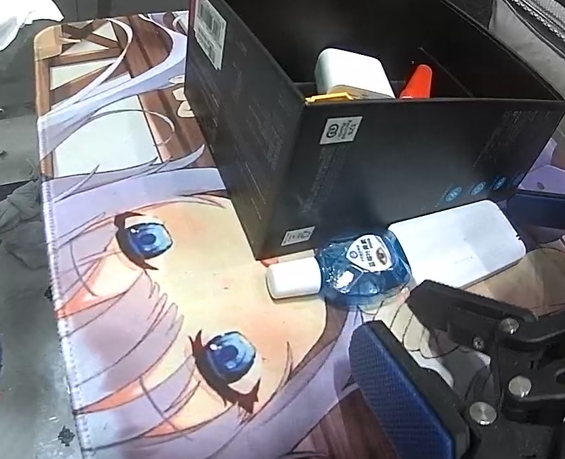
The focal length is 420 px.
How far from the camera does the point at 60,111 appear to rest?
7.63 inches

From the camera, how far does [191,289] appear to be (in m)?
0.150

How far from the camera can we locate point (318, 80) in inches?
9.38

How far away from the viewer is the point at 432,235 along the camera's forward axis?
189 mm

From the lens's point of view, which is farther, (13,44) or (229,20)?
(13,44)

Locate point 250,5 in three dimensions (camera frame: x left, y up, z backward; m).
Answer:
(0.012, 0.117, -0.196)

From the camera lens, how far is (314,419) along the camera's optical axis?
131 millimetres

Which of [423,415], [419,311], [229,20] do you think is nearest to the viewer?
[423,415]

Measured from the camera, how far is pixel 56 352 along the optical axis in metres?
0.129

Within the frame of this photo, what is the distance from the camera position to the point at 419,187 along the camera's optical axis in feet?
0.565

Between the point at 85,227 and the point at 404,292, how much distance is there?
0.444 feet

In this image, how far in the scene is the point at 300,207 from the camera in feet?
0.479

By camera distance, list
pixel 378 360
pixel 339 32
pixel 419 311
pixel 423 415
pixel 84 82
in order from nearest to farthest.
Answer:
pixel 423 415 < pixel 378 360 < pixel 419 311 < pixel 84 82 < pixel 339 32

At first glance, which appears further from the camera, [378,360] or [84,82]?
[84,82]

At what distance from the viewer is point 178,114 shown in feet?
0.695

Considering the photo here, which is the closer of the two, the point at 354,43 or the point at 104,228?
the point at 104,228

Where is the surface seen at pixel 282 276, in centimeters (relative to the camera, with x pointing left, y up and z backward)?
(0.0, -1.7, -15.0)

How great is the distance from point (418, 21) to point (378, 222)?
0.160 metres

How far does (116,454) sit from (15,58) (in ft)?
0.825

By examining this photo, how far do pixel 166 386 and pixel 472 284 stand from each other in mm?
142

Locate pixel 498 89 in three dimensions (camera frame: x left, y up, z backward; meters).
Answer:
(-0.138, 0.080, -0.222)

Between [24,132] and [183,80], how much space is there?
99mm

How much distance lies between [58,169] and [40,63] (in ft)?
0.348
